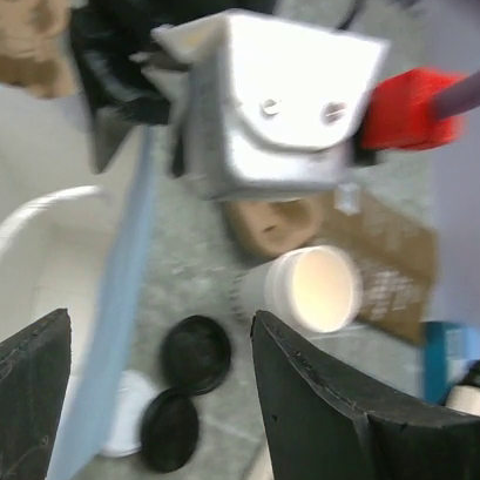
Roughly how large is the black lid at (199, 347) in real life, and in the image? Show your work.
Actual span ≈ 8.9 cm
Opposite edges: (182, 389), (211, 319)
Span in the image = √((211 − 182)² + (389 − 319)²) = 76 px
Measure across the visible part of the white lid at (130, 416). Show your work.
Actual span ≈ 8.8 cm
Opposite edges: (120, 457), (142, 375)
Span in the image = √((142 − 120)² + (457 − 375)²) = 85 px
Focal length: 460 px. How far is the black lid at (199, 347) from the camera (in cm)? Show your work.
Depth = focal length × actual span / span in the image = 460 × 8.9 / 76 = 53.9 cm
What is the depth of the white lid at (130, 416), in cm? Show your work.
Depth = focal length × actual span / span in the image = 460 × 8.8 / 85 = 47.6 cm
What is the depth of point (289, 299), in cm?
45.1
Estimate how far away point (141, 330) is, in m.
0.534
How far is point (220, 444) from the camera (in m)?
0.557
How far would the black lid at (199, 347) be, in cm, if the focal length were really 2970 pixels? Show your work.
Depth = focal length × actual span / span in the image = 2970 × 8.9 / 76 = 347.8 cm
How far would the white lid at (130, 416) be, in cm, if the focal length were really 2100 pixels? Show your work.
Depth = focal length × actual span / span in the image = 2100 × 8.8 / 85 = 217.4 cm
